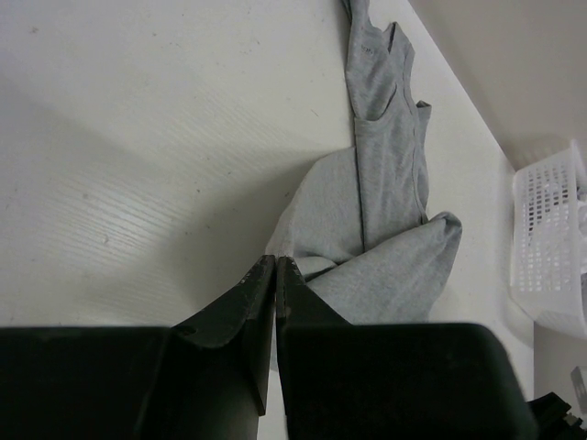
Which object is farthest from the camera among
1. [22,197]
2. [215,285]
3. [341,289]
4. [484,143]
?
[484,143]

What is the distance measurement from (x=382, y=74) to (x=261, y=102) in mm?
179

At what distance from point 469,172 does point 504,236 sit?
179 millimetres

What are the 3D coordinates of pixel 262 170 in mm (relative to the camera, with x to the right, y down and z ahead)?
(-18, -41, 273)

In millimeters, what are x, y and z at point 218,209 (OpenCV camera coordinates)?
(-46, -11, 243)

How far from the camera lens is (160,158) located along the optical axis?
0.717 feet

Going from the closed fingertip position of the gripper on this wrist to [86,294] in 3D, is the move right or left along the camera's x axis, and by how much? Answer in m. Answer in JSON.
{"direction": "left", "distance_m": 0.099}

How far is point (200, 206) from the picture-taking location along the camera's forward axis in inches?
9.22

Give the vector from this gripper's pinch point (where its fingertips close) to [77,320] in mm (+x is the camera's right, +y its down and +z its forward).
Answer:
(-102, 32, 31)

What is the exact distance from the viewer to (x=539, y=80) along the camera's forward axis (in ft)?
1.864

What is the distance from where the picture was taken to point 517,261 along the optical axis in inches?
25.67

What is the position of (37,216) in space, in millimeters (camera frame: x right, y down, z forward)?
(-122, -4, 173)

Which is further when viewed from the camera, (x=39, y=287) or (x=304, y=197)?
(x=304, y=197)

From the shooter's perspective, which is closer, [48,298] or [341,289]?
[48,298]

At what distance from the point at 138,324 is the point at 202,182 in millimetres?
95

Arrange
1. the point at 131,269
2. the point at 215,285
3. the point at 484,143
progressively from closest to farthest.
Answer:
the point at 131,269 < the point at 215,285 < the point at 484,143

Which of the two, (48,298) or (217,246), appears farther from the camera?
(217,246)

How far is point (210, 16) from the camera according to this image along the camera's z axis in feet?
0.837

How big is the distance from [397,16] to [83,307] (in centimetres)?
47.9

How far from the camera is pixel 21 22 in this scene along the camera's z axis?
0.177 m

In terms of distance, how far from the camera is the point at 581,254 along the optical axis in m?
0.686

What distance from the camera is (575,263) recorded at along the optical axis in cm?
58.5

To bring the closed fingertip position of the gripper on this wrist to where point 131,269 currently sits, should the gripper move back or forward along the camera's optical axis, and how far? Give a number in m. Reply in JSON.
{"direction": "forward", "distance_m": 0.051}

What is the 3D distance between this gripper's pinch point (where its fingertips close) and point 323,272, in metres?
0.140

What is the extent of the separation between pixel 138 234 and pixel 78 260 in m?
0.034

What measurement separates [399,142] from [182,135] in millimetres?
248

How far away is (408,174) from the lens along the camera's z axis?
0.390 metres
